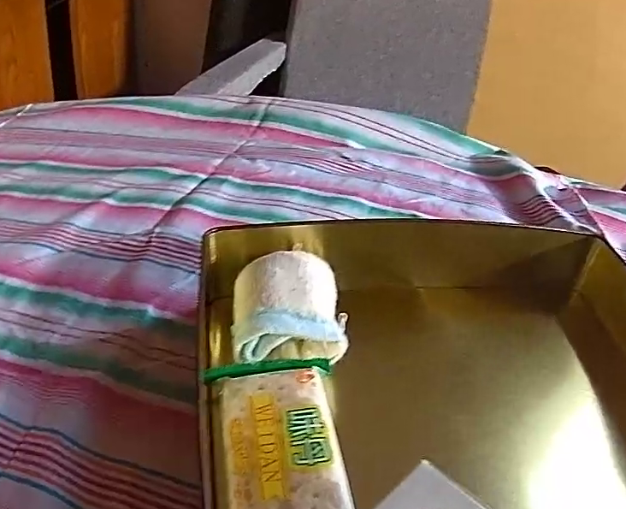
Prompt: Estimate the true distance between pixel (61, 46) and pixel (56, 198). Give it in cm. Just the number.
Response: 80.4

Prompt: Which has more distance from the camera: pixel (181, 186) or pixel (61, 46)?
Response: pixel (61, 46)

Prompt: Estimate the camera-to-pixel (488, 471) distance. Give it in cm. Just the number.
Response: 23.3

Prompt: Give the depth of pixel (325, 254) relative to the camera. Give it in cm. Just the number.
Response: 31.9

